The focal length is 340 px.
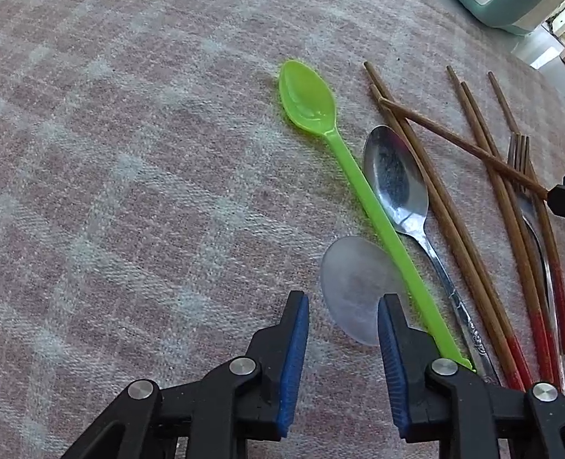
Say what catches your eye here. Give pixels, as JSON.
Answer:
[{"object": "clear spoon", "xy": [353, 280]}]

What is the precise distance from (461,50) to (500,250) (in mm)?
165

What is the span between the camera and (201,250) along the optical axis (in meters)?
0.127

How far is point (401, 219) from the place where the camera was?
0.145 metres

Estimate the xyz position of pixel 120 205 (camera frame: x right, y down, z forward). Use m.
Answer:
(-0.065, -0.009, 0.124)

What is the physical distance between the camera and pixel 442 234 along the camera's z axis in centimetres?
15.4

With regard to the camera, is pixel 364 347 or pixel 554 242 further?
pixel 554 242

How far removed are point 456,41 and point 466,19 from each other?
61mm

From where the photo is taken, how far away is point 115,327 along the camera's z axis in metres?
0.111

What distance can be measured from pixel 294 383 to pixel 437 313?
8.3cm

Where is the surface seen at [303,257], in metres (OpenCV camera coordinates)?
(0.008, 0.011, 0.135)

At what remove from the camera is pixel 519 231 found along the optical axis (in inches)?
6.45

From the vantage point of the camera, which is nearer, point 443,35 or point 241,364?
point 241,364

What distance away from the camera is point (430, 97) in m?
0.183

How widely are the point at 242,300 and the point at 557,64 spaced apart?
462mm

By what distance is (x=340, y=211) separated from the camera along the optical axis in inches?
5.71

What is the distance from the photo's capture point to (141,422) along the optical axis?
62 millimetres
